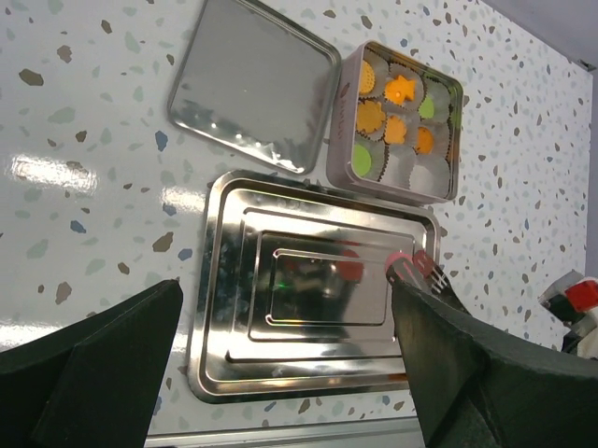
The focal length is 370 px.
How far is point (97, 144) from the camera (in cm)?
35.7
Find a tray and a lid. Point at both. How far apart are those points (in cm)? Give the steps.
Tray: at (293, 319), depth ≈ 44.3 cm
Lid: at (256, 83), depth ≈ 43.7 cm
Gap in the image plane ≈ 28.9 cm
Depth gap = 44.3 − 43.7 = 0.6 cm
Total distance = √(gap in the image plane² + depth gap²) = √(28.9² + 0.6²) = 28.9 cm
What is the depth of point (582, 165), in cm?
76.9
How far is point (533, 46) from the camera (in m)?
0.71
